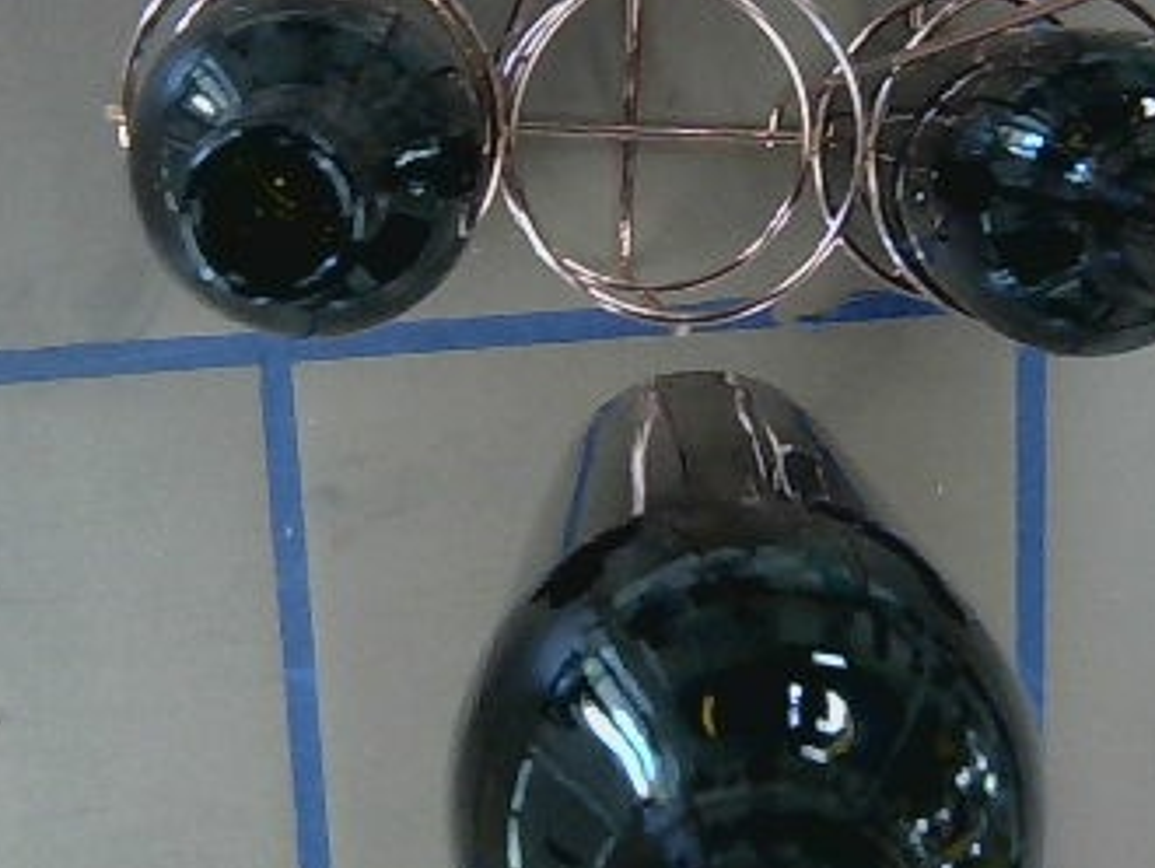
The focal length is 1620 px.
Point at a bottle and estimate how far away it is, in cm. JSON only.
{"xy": [306, 127], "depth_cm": 23.0}
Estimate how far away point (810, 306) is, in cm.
50.7
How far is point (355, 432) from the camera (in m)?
0.494
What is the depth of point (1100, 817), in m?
0.552
